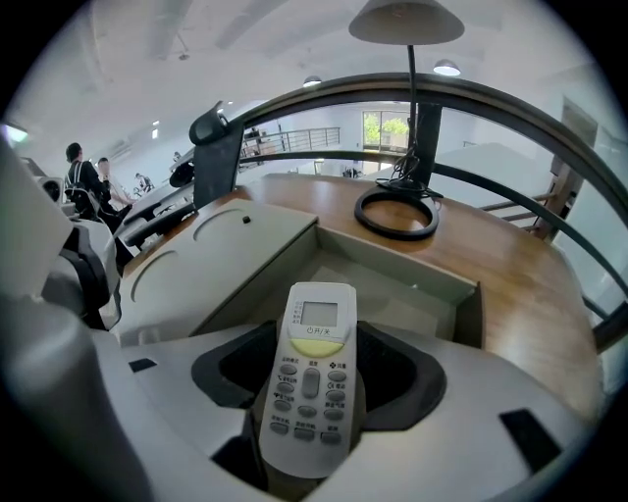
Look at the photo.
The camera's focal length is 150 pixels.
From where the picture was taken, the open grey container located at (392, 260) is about 5.5 in away.
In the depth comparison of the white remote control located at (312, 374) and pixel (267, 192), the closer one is the white remote control located at (312, 374).
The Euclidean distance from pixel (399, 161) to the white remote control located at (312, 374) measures 15.9 in.
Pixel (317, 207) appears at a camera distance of 11.3 in.
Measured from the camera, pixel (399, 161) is 11.3 in away.
